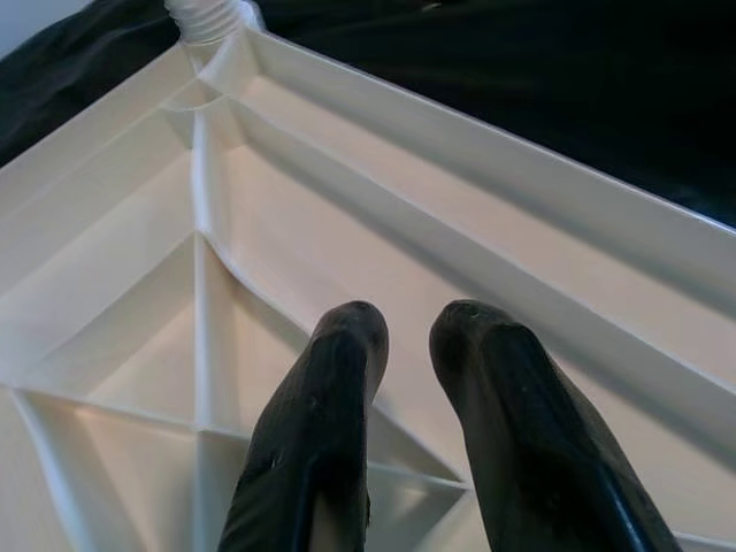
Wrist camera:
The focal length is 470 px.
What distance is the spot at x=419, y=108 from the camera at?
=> 0.181 meters
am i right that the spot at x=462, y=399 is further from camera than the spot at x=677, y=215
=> no
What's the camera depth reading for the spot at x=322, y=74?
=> 0.214 meters
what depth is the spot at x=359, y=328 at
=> 0.081 meters
